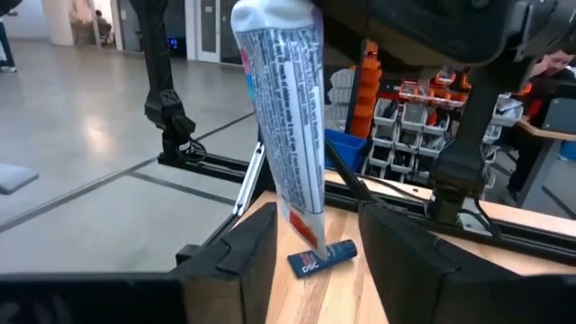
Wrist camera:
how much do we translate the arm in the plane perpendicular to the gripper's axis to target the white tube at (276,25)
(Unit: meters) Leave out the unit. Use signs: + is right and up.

-0.014, 0.063

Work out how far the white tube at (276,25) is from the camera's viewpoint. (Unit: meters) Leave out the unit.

0.077

